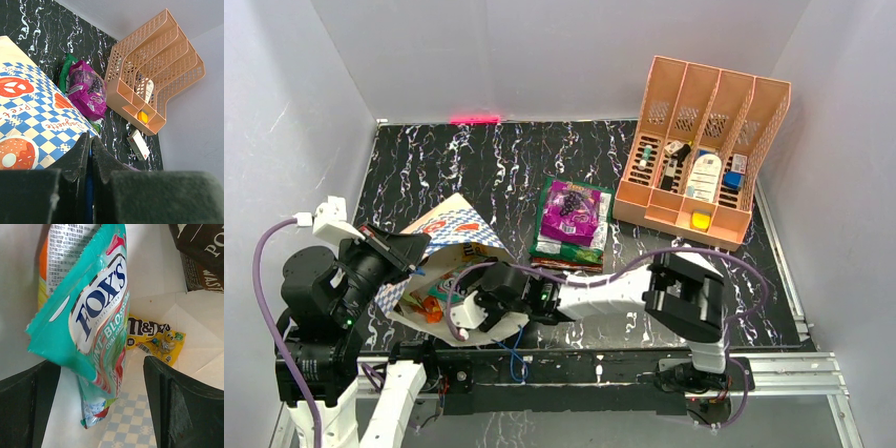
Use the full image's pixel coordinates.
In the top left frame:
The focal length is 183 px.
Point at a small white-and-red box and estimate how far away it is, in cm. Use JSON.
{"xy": [138, 144], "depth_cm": 72.2}
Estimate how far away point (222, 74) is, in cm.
79.6
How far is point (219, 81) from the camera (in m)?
0.799
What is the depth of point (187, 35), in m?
0.922
